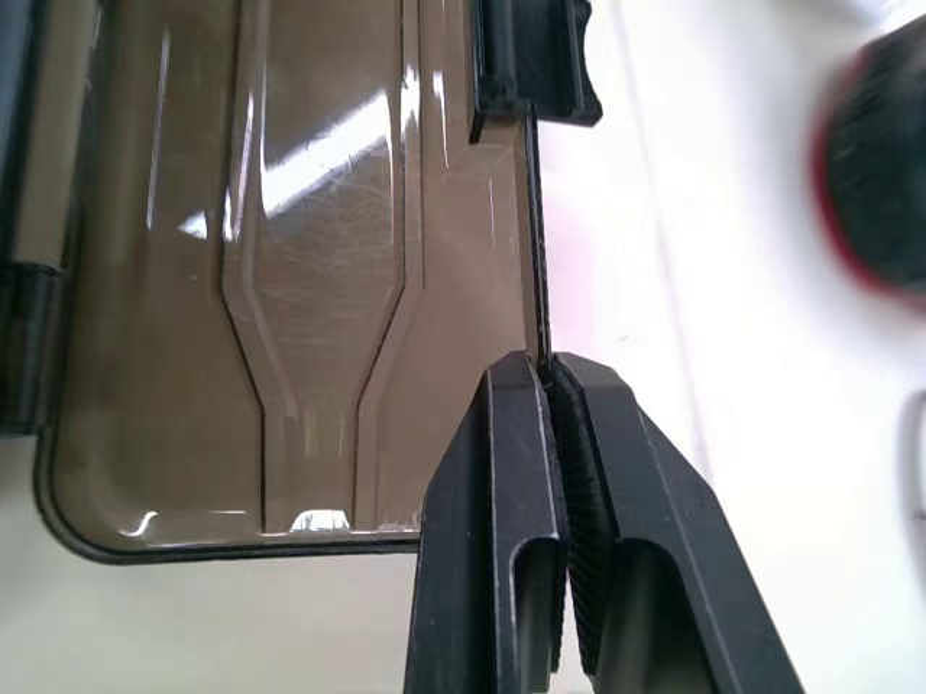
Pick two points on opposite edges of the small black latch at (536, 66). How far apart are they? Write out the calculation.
Real size ≈ 2.2 cm
Opposite edges: (476, 66), (585, 66)
Apparent size = 585 − 476 = 109 px
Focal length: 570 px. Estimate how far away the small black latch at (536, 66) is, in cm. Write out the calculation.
Distance = focal length × real size ÷ apparent size = 570 × 2.2 ÷ 109 = 11.5 cm
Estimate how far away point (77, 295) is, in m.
0.109
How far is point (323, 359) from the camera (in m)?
0.117
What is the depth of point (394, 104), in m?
0.131
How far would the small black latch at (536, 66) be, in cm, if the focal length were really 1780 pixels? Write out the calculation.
Distance = focal length × real size ÷ apparent size = 1780 × 2.2 ÷ 109 = 35.9 cm
